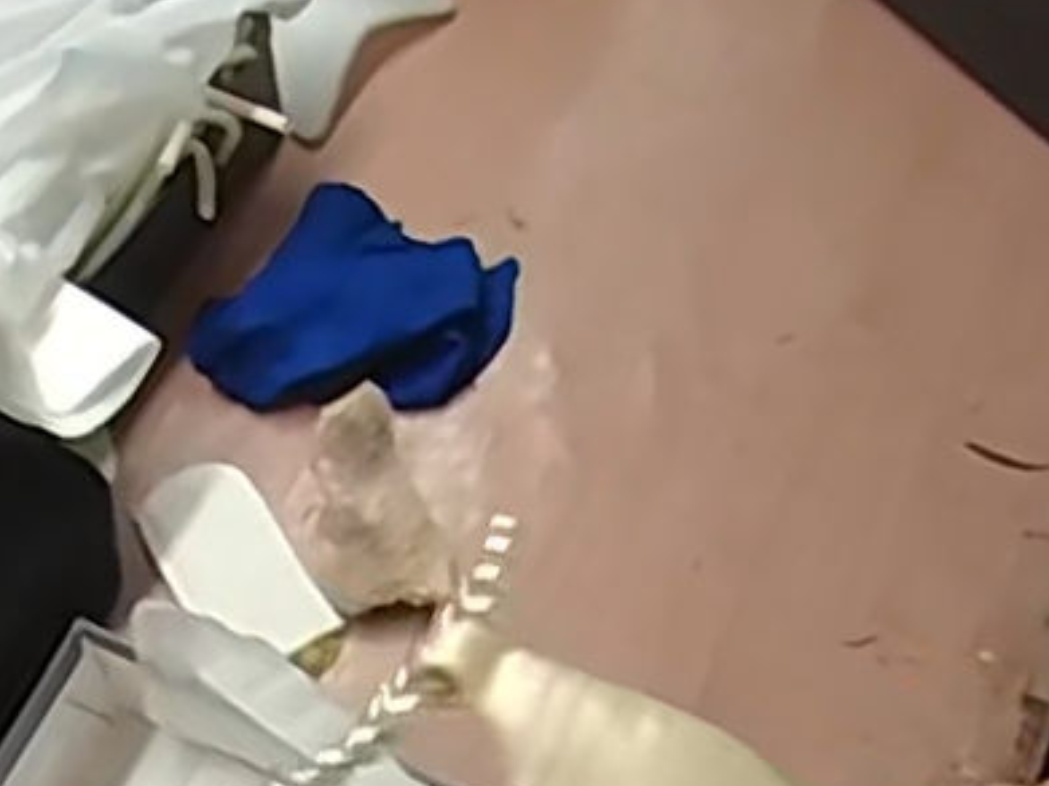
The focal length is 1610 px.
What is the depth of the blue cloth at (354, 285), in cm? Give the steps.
Opposite edges: (194, 322), (514, 322)
Physical size ≈ 15.4 cm
Size in the image = 514 - 194 = 320 px
Distance = focal length × physical size / size in the image = 1610 × 15.4 / 320 = 77.5 cm
